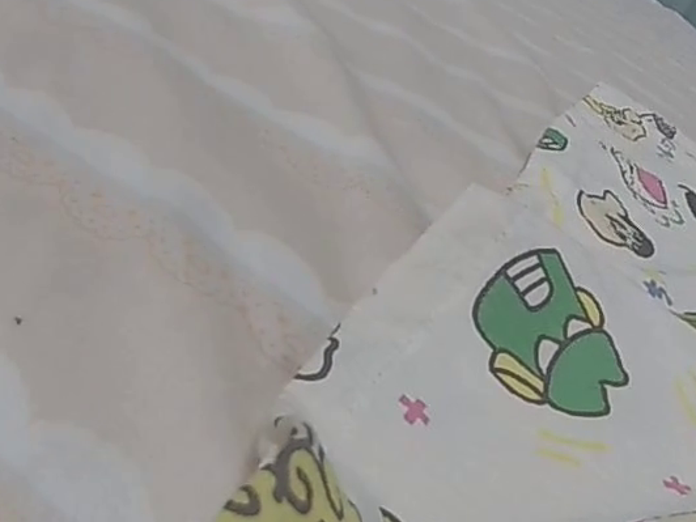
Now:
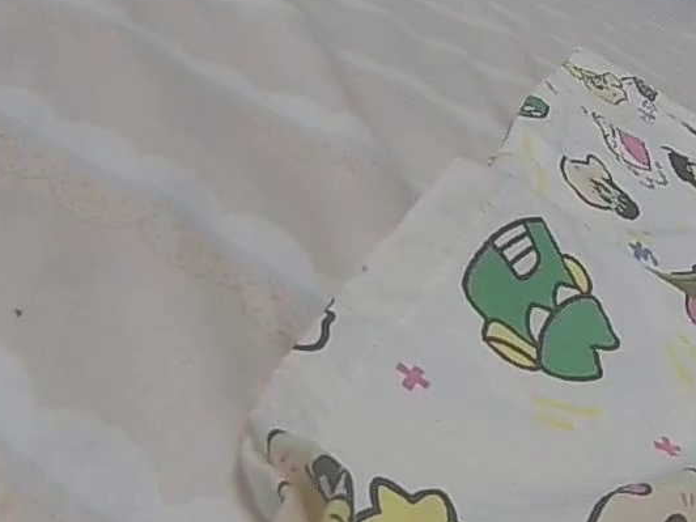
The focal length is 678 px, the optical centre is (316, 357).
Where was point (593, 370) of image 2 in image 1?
[601, 406]
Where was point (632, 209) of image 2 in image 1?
[647, 247]
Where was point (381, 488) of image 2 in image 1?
[382, 521]
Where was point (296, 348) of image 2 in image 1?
[298, 376]
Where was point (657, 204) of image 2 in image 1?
[672, 243]
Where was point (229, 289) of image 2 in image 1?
[235, 309]
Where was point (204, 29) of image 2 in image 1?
[225, 44]
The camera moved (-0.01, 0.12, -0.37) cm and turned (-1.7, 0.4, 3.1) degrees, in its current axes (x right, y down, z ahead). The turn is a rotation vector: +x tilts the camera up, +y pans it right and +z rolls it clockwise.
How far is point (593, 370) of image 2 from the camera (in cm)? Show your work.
Match in image 1: (601, 406)
Lens distortion: too large to triangulate
Estimated depth: about 17.2 cm
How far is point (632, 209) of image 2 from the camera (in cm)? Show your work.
Match in image 1: (647, 247)
Lens distortion: too large to triangulate
Estimated depth: about 26.9 cm
